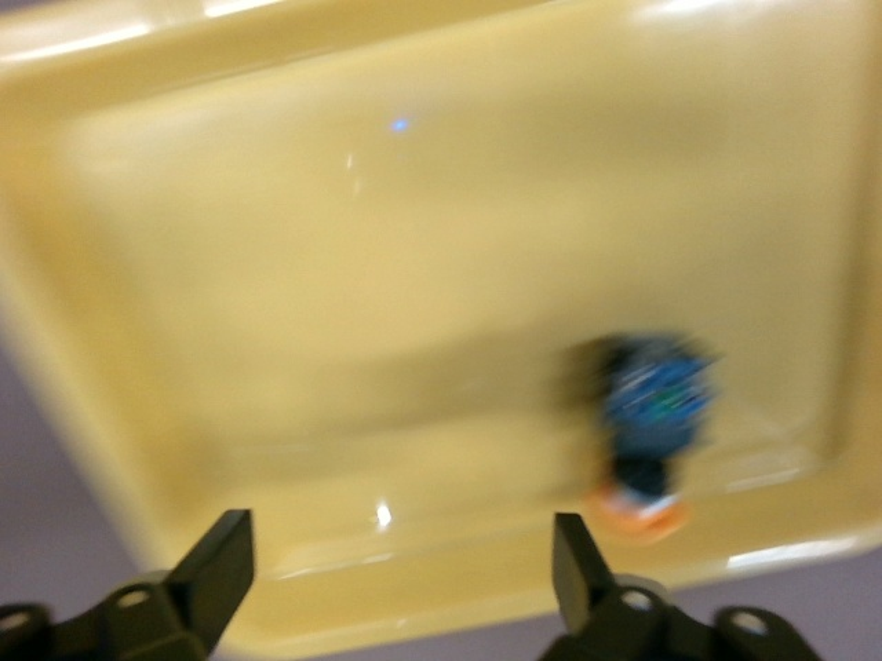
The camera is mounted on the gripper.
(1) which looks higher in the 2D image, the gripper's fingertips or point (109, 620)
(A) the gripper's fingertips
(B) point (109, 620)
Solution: (A) the gripper's fingertips
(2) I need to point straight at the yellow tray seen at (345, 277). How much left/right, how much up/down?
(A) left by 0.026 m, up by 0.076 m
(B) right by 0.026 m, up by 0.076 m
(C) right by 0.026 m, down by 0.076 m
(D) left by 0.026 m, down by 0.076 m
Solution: (A) left by 0.026 m, up by 0.076 m
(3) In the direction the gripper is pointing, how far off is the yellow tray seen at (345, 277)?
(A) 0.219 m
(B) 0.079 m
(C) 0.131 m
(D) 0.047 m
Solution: (D) 0.047 m
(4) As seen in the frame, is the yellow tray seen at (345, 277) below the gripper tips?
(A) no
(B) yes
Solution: (A) no
